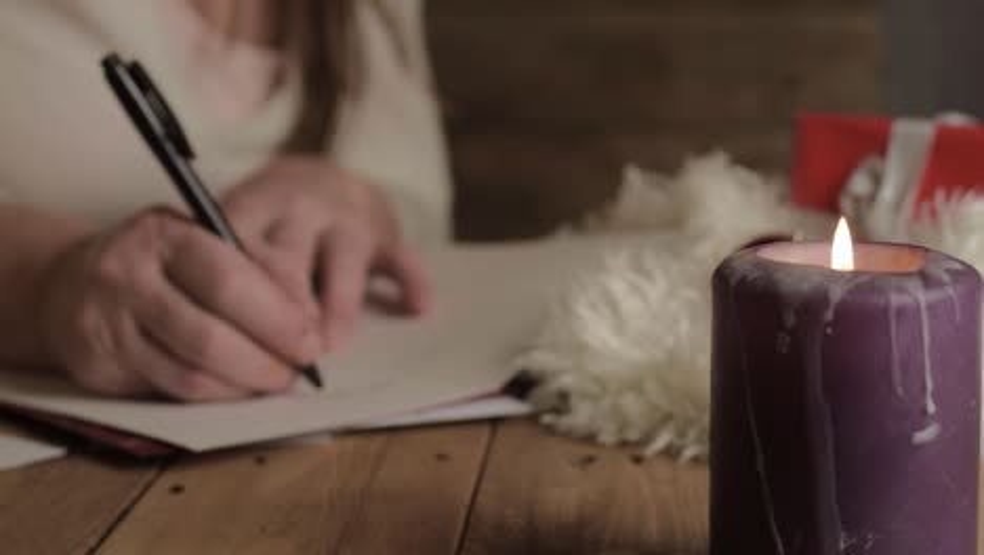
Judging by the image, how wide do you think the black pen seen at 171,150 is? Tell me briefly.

About 0.5 inches, judging by the image.

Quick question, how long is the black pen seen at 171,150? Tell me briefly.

I make the black pen seen at 171,150 about 5.2 inches.

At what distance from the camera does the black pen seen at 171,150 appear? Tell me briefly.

Somewhere near 27.1 inches.

